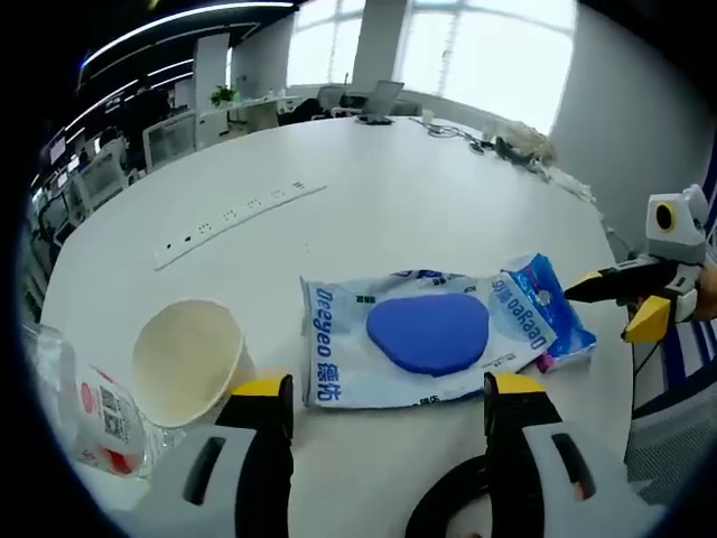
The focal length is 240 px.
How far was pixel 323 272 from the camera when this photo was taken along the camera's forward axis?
23.1 centimetres

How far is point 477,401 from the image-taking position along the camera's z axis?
157 millimetres

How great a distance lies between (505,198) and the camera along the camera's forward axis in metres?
0.453

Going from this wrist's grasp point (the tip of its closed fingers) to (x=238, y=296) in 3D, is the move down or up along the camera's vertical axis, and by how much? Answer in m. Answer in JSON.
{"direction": "up", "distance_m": 0.032}

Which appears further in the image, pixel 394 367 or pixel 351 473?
pixel 394 367

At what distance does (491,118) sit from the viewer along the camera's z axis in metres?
1.632

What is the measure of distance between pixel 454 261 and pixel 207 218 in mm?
351

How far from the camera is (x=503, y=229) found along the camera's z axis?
351 millimetres

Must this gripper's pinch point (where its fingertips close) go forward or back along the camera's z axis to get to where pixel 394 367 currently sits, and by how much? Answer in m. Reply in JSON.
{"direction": "forward", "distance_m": 0.040}

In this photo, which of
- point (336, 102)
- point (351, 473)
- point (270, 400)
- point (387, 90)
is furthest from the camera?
point (336, 102)

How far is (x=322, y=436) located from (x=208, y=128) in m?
3.055

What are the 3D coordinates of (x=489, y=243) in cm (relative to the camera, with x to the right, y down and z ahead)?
(15.2, -4.7, 31.2)

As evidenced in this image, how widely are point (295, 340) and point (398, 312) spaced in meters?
0.088

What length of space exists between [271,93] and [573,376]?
370.0 centimetres

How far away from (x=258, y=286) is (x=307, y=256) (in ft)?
0.208

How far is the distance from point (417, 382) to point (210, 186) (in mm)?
476

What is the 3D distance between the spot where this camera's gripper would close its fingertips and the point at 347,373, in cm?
4.2

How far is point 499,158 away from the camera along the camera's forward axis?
77.3cm

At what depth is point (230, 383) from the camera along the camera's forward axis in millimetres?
81

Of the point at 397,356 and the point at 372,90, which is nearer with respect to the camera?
the point at 397,356

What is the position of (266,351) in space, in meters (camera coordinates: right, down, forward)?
(-0.092, 0.059, 0.165)

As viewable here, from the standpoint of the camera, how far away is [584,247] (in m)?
0.386

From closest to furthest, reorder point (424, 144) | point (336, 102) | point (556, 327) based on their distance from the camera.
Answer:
point (556, 327) < point (424, 144) < point (336, 102)

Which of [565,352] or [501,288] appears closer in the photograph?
[565,352]

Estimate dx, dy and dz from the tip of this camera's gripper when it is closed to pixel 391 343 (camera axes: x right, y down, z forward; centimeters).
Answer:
(0.9, 0.0, 5.0)

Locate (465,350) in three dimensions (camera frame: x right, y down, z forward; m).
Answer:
(0.066, 0.059, 0.175)

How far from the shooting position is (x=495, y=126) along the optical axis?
96.3 cm
